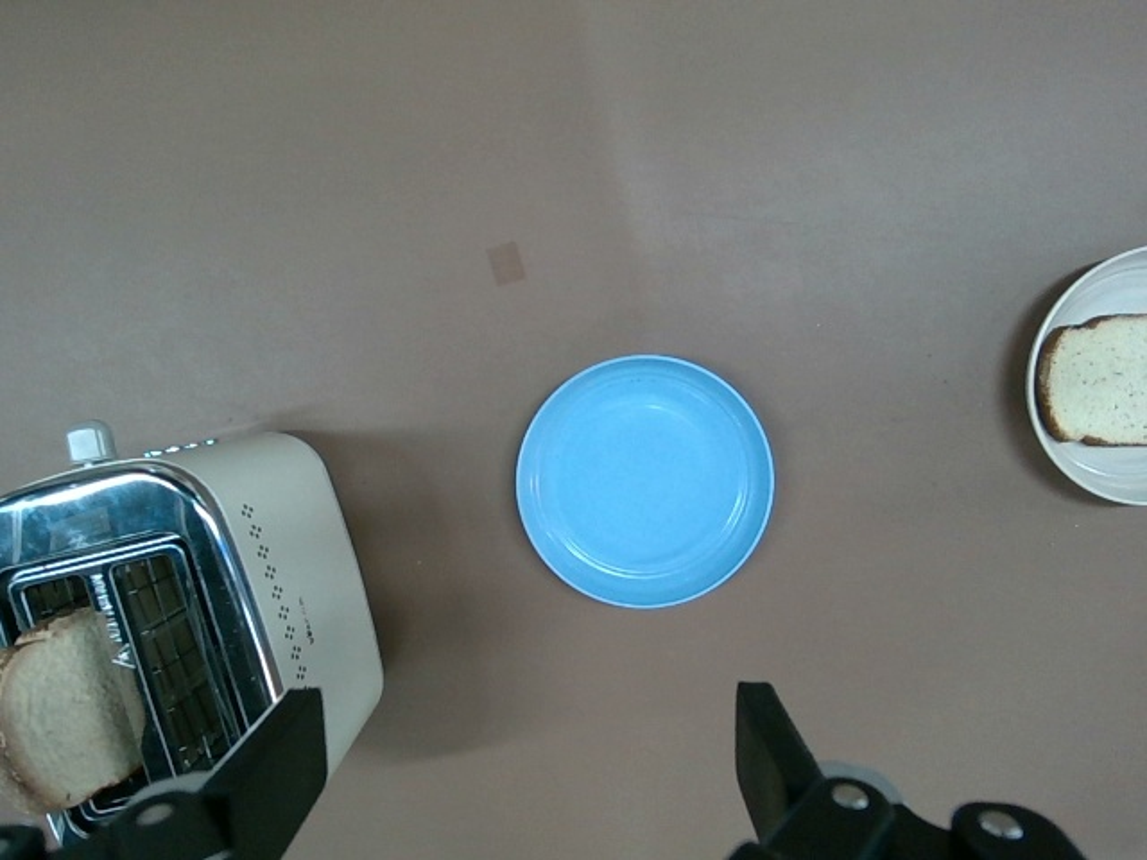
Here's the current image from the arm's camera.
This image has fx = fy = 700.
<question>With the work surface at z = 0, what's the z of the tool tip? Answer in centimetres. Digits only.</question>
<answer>39.5</answer>
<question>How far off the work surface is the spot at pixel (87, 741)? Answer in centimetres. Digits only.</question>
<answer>19.2</answer>
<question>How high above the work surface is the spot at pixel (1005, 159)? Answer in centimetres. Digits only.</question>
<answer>0.0</answer>
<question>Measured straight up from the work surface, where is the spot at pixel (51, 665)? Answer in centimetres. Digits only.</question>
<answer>19.6</answer>
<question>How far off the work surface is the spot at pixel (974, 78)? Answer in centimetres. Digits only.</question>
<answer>0.0</answer>
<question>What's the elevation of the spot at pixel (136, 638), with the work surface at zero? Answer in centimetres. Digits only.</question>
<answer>17.7</answer>
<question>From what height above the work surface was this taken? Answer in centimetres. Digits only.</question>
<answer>55.1</answer>
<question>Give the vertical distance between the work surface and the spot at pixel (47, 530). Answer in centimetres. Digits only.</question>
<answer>18.1</answer>
